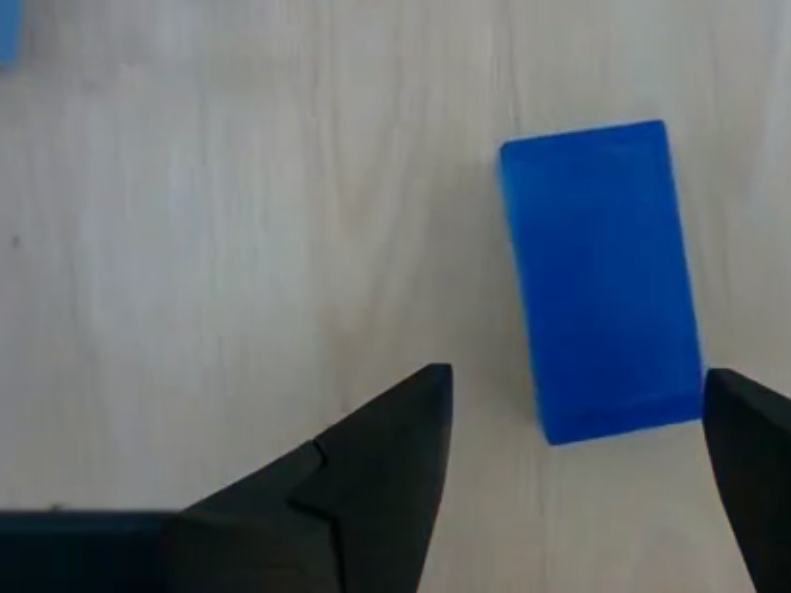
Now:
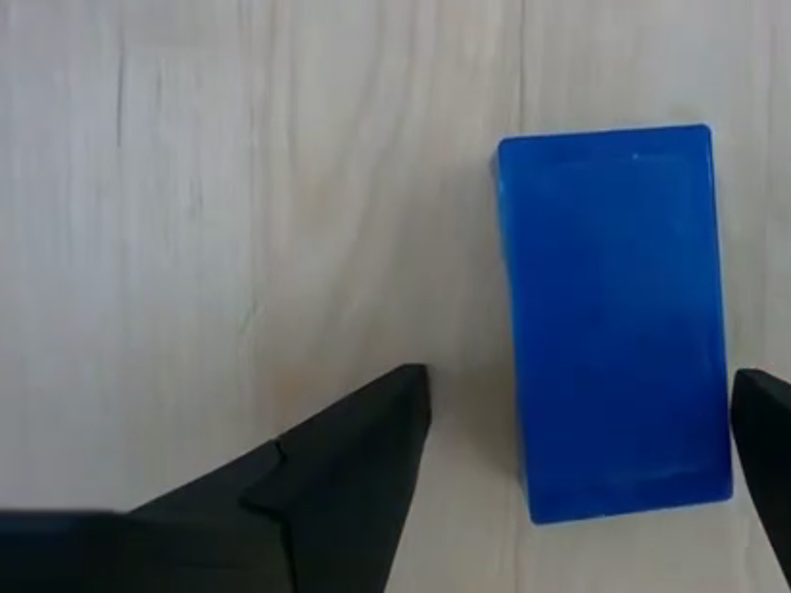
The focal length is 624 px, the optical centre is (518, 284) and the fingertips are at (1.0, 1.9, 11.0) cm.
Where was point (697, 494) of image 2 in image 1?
[678, 415]
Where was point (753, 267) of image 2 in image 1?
[715, 231]
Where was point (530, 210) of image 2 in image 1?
[530, 204]
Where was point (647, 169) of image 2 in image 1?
[618, 163]
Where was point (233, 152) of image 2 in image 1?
[292, 174]
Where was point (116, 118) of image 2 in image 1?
[201, 153]
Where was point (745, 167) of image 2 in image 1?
[701, 148]
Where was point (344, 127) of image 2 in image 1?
[377, 143]
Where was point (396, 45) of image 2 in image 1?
[413, 71]
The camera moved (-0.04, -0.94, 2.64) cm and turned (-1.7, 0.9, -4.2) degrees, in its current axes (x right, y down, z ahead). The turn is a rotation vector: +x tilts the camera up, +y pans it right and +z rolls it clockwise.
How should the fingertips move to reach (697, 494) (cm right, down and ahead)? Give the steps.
Same point in image 1: (678, 415)
Lens distortion: small
Corrected for the turn = (678, 415) rotated by (1.7, -0.9, 4.2) degrees = (657, 406)
Shift in y = 406 - 494 = -88 px
Pixels from centre = 406 - 284 = 122 px
Depth = (focal length * move down - pixels from centre * move ahead) / shift = (624 * (-0.94) - 122 * 2.64) / (-88) = (-586.56 - 322.08) / (-88) = -908.64 / (-88) = 10.3 cm
Right of the camera = (x - centre x) * depth / focal length = (697 - 518) * 10.3 / 624 = 3.0 cm
Down from the camera = (y - centre y) * depth / focal length = (494 - 284) * 10.3 / 624 = 3.5 cm
Offset = (right, down, depth) - fingertips = (3.0, 3.5, 10.3) - (1.0, 1.9, 11.0) = (2.0, 1.6, -0.7) cm
Between the fingers? maybe
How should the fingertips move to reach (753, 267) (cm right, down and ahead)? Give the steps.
Same point in image 1: (715, 231)
Lens distortion: small
Corrected for the turn = (715, 231) rotated by (1.7, -0.9, 4.2) degrees = (709, 227)
Shift in x = 709 - 753 = -44 px
Pixels from centre = 709 - 518 = 191 px
Depth = (focal length * move right - pixels from centre * move ahead) / shift = (624 * (-0.04) - 191 * 2.64) / (-44) = (-24.96 - 504.24) / (-44) = -529.2 / (-44) = 12.0 cm
Right of the camera = (x - centre x) * depth / focal length = (753 - 518) * 12.0 / 624 = 4.5 cm
Down from the camera = (y - centre y) * depth / focal length = (267 - 284) * 12.0 / 624 = -0.3 cm
Offset = (right, down, depth) - fingertips = (4.5, -0.3, 12.0) - (1.0, 1.9, 11.0) = (3.5, -2.2, 1.0) cm
Between the fingers? no
